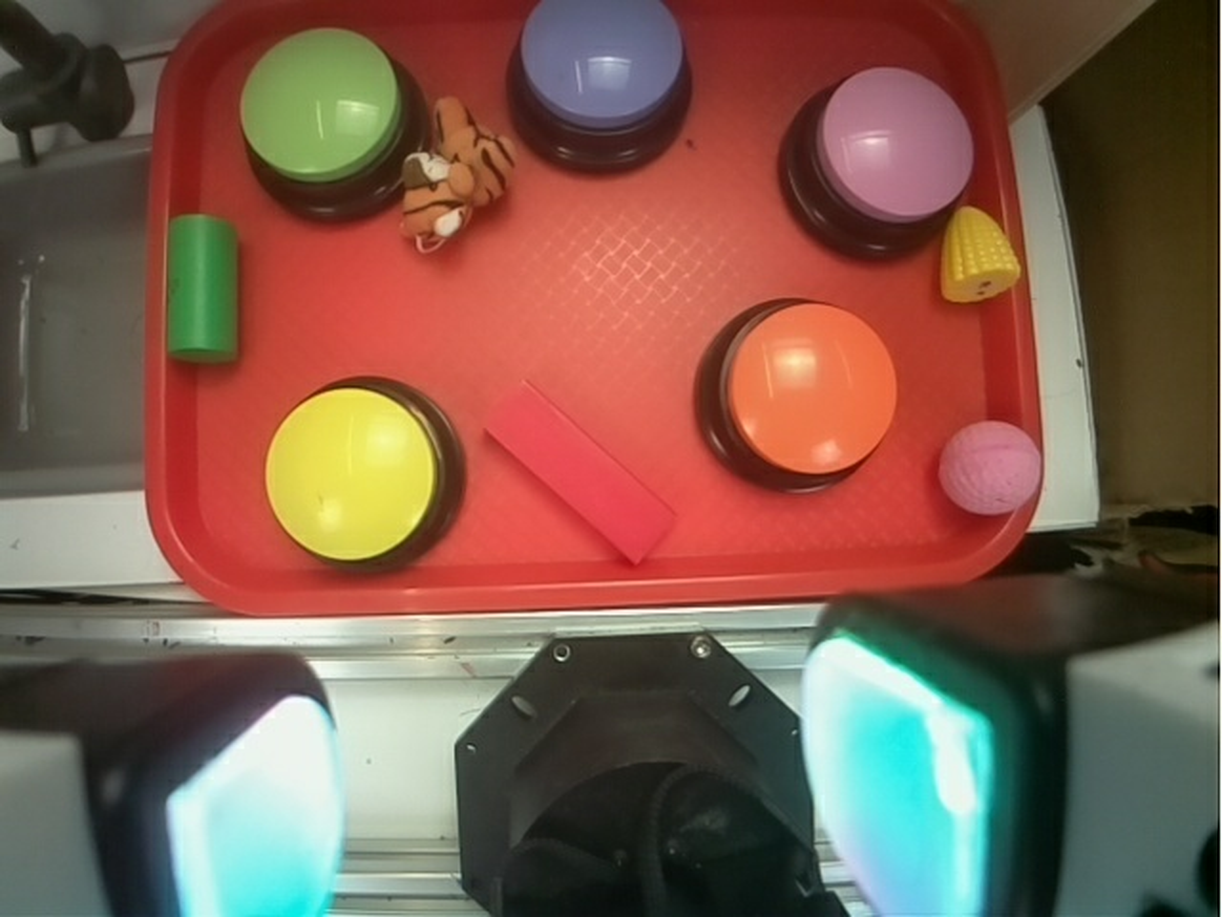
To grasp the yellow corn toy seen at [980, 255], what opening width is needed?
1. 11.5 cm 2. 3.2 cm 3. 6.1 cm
2
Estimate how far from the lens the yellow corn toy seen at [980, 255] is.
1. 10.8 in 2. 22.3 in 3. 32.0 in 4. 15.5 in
1
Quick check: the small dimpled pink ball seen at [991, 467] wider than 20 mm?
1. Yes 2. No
1
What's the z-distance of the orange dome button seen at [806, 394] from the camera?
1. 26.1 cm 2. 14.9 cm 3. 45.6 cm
1
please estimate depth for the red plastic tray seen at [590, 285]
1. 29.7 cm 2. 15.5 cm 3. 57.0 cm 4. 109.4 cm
1
